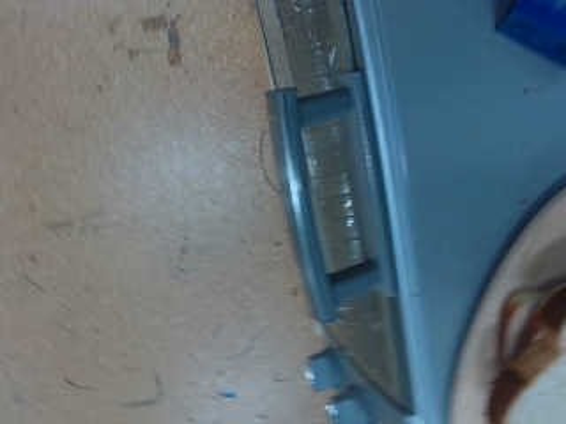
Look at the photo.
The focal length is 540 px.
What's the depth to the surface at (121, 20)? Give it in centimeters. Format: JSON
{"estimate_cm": 48.1}

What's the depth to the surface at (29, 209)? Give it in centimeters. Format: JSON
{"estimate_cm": 51.7}

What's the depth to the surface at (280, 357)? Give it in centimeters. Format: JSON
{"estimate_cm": 59.3}

